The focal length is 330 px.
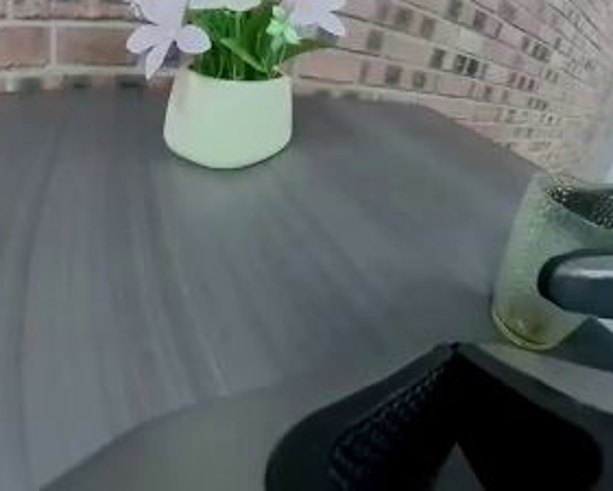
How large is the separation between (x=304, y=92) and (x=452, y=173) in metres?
0.326

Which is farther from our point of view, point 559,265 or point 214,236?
point 214,236

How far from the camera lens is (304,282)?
0.217 m

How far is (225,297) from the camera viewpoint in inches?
7.93

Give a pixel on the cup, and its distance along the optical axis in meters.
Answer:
(526, 260), 0.147 meters

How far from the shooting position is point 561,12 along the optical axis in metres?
0.664

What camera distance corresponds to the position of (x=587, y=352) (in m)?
0.159

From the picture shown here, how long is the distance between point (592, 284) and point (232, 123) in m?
0.290

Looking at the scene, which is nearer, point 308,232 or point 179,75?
point 308,232

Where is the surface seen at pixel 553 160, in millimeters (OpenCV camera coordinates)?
(1187, -397, 1271)

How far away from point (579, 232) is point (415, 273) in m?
0.125

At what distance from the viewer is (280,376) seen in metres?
0.166

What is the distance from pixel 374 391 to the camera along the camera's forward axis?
0.085 metres

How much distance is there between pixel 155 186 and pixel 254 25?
0.482 feet

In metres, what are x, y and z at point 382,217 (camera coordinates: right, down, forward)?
(0.064, -0.024, 0.285)

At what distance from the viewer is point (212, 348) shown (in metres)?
0.176

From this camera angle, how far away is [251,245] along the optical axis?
23.9 cm

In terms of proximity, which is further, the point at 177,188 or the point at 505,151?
the point at 505,151
